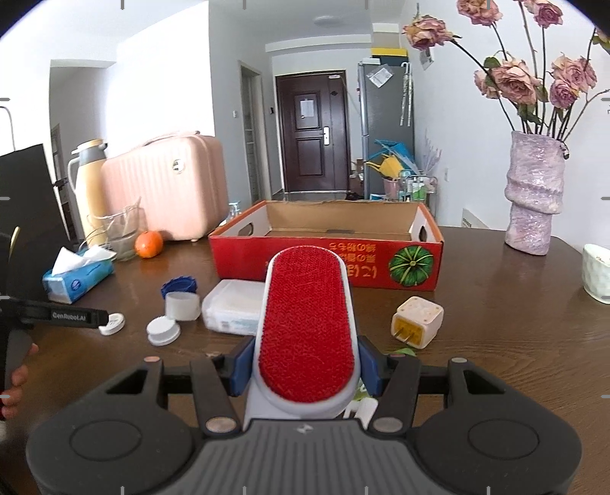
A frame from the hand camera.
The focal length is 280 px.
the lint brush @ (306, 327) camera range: 5.2 inches.
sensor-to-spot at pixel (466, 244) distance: 19.2 inches.
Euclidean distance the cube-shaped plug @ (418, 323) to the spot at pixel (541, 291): 10.3 inches.
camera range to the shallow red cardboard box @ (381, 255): 13.4 inches.
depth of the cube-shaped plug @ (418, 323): 9.7 inches.
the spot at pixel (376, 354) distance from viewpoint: 4.2 inches.
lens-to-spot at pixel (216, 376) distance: 3.1 inches.
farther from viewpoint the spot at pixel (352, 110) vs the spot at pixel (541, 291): The spot at pixel (352, 110).
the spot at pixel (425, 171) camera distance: 85.2 inches.
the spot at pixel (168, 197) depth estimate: 21.0 inches.
